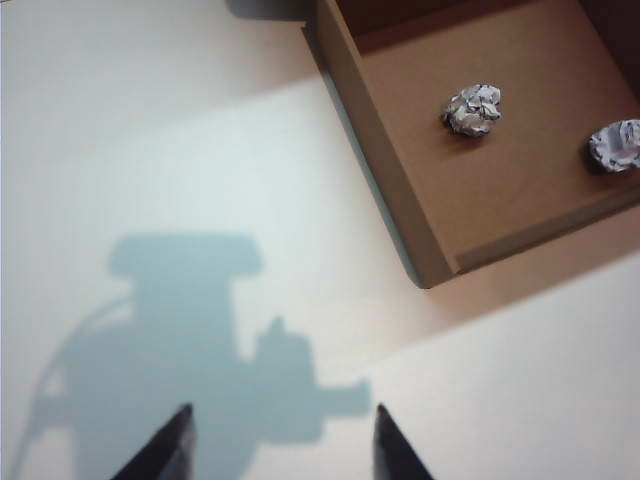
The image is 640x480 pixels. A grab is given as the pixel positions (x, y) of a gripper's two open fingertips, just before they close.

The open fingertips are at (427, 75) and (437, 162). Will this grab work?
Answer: No

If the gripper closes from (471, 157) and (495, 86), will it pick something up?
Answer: Yes

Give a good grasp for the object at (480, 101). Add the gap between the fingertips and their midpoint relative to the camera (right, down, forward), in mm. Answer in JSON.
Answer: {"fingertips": [[435, 94], [501, 141]], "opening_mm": 55, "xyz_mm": [95, -84, 310]}

